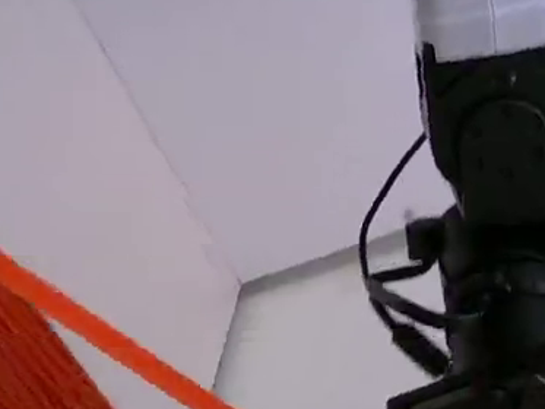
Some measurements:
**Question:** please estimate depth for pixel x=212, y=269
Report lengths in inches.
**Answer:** 35.0 in

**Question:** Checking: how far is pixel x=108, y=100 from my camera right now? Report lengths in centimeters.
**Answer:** 76.8 cm

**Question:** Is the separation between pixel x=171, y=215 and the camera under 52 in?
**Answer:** yes

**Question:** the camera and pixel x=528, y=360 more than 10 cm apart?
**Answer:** yes

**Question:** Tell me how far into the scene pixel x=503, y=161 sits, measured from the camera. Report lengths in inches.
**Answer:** 9.5 in

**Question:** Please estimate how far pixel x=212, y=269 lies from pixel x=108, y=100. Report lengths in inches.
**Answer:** 11.8 in

